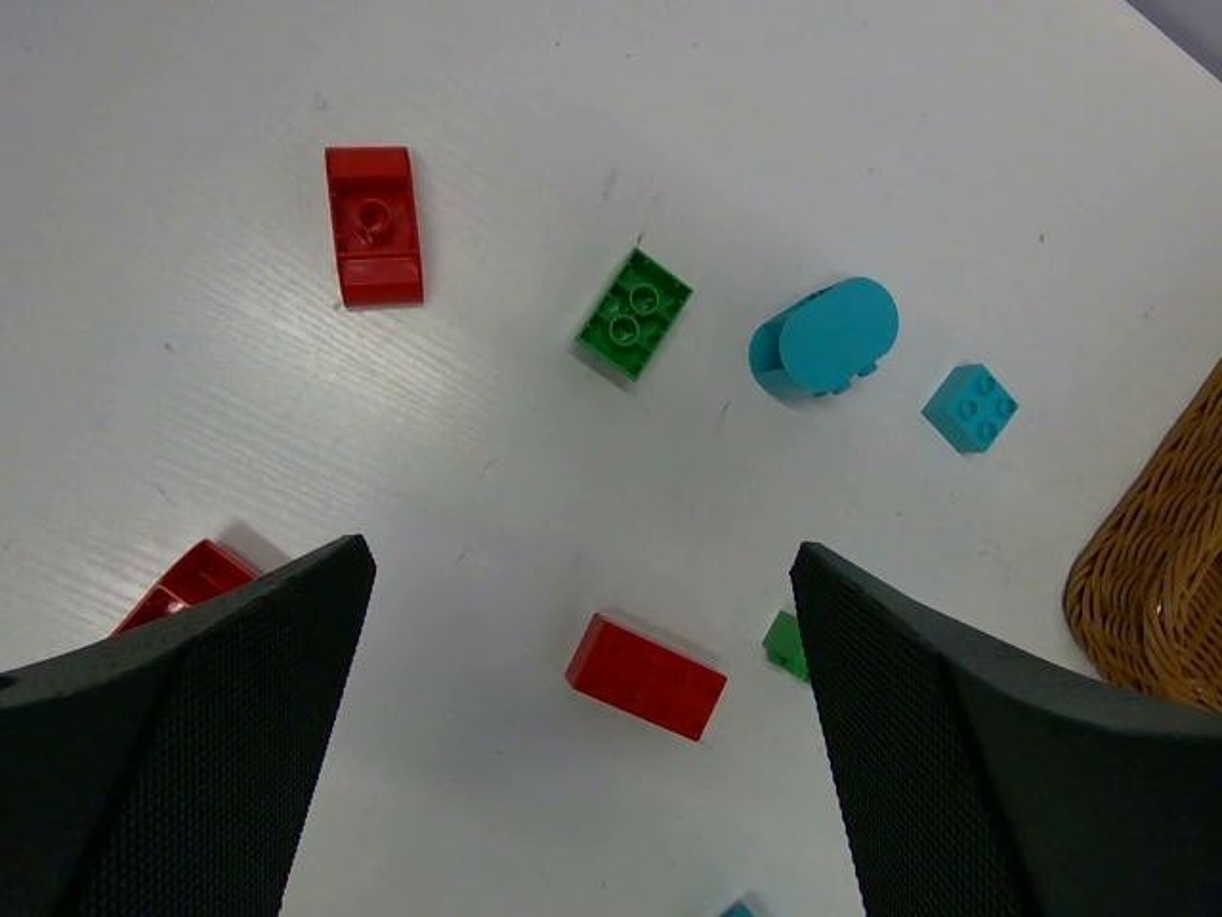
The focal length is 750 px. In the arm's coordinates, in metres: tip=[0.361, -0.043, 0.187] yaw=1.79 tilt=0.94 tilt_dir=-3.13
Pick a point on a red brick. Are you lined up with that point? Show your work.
Red brick: at (648, 677)
Spot straight below the gripper: (487, 518)
Gap right in the image ≈ 0.067 m
Gap up in the image ≈ -0.067 m
Image right, in the arm's axes = (cos(yaw), sin(yaw)) = (cos(1.79), sin(1.79)) = (-0.217, 0.976)
Image up, in the arm's axes = (-sin(yaw), cos(yaw)) = (-0.976, -0.217)
Move = gap right × image right + gap up × image up = 0.067 × (-0.217, 0.976) + (-0.067) × (-0.976, -0.217) = (0.051, 0.080) m
Target = tip + move = (0.361, -0.043) + (0.051, 0.080) = (0.412, 0.037) m
Distance to move = √(0.051² + 0.080²) = 0.095 m
Lined up (within 0.02 m)? 0.095 ≥ 0.02, so no
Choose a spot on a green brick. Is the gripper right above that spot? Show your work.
Green brick: at (634, 314)
Spot straight below the gripper: (487, 518)
Gap right in the image ≈ 0.057 m
Gap up in the image ≈ 0.086 m
Image right, in the arm's axes = (cos(yaw), sin(yaw)) = (cos(1.79), sin(1.79)) = (-0.217, 0.976)
Image up, in the arm's axes = (-sin(yaw), cos(yaw)) = (-0.976, -0.217)
Move = gap right × image right + gap up × image up = 0.057 × (-0.217, 0.976) + 0.086 × (-0.976, -0.217) = (-0.096, 0.037) m
Target = tip + move = (0.361, -0.043) + (-0.096, 0.037) = (0.265, -0.006) m
Distance to move = √((-0.096)² + 0.037²) = 0.103 m
Lined up (within 0.02 m)? 0.103 ≥ 0.02, so no
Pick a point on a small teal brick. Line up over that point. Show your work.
Small teal brick: at (972, 404)
Spot straight below the gripper: (487, 518)
Gap right in the image ≈ 0.227 m
Gap up in the image ≈ 0.055 m
Image right, in the arm's axes = (cos(yaw), sin(yaw)) = (cos(1.79), sin(1.79)) = (-0.217, 0.976)
Image up, in the arm's axes = (-sin(yaw), cos(yaw)) = (-0.976, -0.217)
Move = gap right × image right + gap up × image up = 0.227 × (-0.217, 0.976) + 0.055 × (-0.976, -0.217) = (-0.103, 0.210) m
Target = tip + move = (0.361, -0.043) + (-0.103, 0.210) = (0.258, 0.167) m
Distance to move = √((-0.103)² + 0.210²) = 0.234 m
Already lined up (within 0.02 m)? 0.234 ≥ 0.02, so no
